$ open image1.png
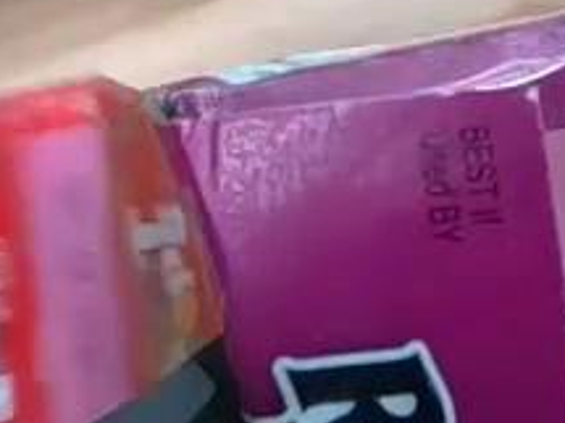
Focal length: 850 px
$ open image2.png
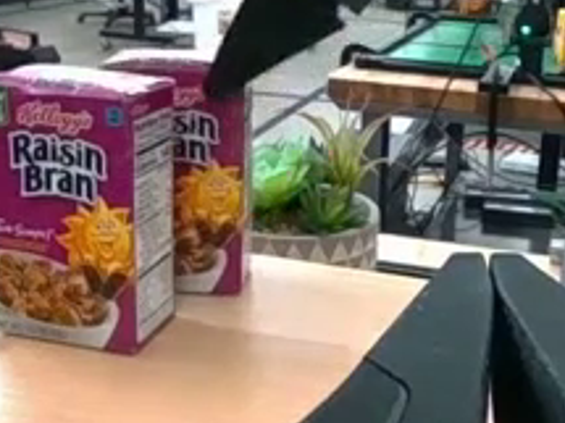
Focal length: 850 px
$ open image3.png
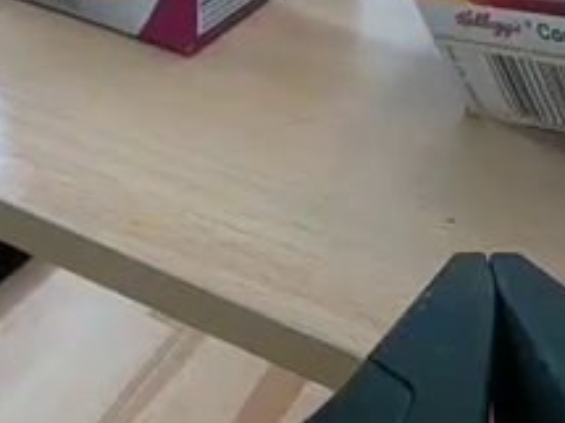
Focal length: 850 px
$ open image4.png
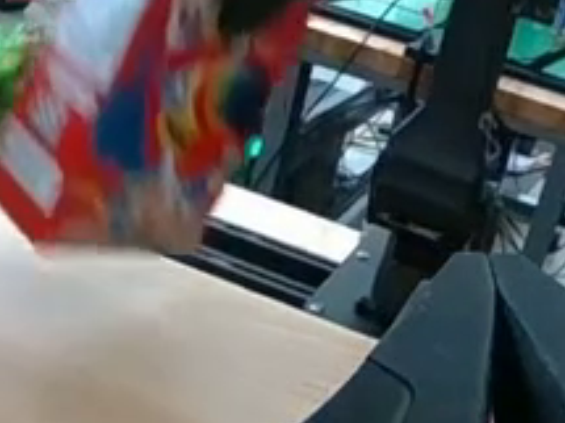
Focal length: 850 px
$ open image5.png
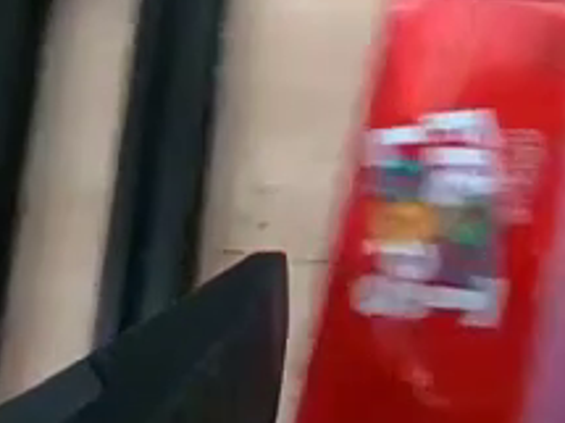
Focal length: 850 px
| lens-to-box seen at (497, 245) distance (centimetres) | 12 |
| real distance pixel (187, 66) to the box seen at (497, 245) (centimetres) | 15 |
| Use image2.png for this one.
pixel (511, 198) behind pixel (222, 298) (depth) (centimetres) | 210 |
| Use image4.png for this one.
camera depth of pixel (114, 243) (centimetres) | 33 |
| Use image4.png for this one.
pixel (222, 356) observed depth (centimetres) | 34 |
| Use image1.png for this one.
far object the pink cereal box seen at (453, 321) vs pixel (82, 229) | pixel (82, 229) |
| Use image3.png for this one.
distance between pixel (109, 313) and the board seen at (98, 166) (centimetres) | 17 |
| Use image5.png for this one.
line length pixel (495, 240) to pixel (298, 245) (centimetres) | 12 |
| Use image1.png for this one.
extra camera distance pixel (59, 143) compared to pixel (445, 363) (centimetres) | 8 |
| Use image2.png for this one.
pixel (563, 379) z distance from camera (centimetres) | 7 |
